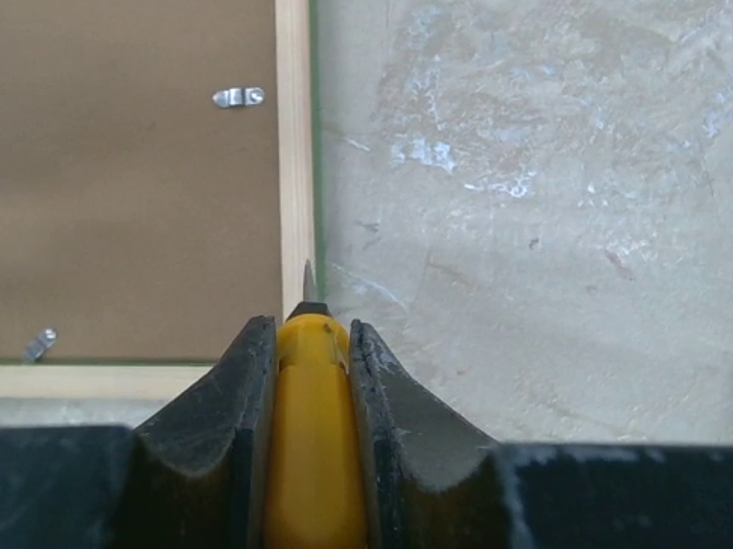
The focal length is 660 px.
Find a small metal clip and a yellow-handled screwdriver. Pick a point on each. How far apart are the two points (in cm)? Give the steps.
Small metal clip: pixel (236, 95), depth ≈ 29.7 cm
Yellow-handled screwdriver: pixel (315, 509), depth ≈ 8.5 cm
Gap across the image ≈ 10.3 cm
Depth gap = 29.7 − 8.5 = 21.2 cm
Total distance = √(gap across the image² + depth gap²) = √(10.3² + 21.2²) = 23.6 cm
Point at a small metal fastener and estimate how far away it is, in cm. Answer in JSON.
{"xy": [44, 340], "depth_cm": 31.0}
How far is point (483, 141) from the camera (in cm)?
28.7
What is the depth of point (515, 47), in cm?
28.6
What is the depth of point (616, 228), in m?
0.275
